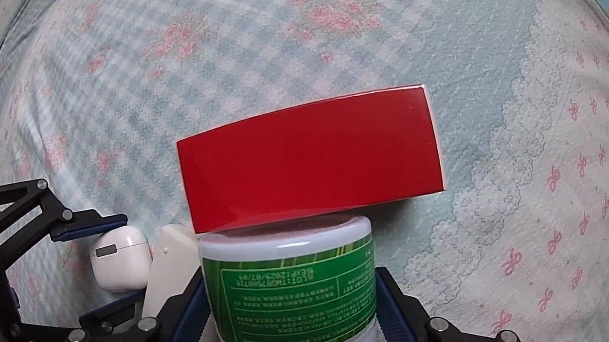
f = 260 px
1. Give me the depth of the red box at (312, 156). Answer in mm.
92 millimetres
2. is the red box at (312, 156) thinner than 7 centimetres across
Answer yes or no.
yes
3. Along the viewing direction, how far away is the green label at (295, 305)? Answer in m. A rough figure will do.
0.07 metres
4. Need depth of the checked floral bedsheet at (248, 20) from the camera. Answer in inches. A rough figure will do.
5 inches
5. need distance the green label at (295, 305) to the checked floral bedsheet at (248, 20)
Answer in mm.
155 millimetres
